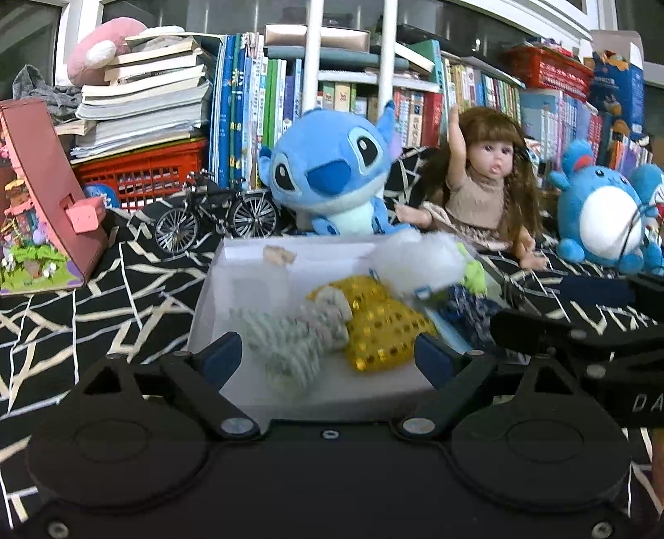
The estimated depth of the doll @ (486, 183) from the camera is 401 mm.
Between the white fluffy ball @ (419, 257) and the model bicycle @ (216, 216), the one lying at greater depth is the model bicycle.
Measured in 3D, the distance from the model bicycle @ (216, 216) to the yellow sequin pouch @ (382, 328) is 288 mm.
From the lens, the white box @ (212, 299) is about 263 mm away.
The green plush @ (473, 274) sits 282 mm from the camera.
Along the camera's viewing axis, the point at (455, 269) is 263 mm out.
Of the point at (291, 178) and the yellow sequin pouch @ (382, 328), the one in front from the camera's view is the yellow sequin pouch @ (382, 328).
The camera sees the dark blue patterned cloth @ (469, 311) at a depth of 238 mm.
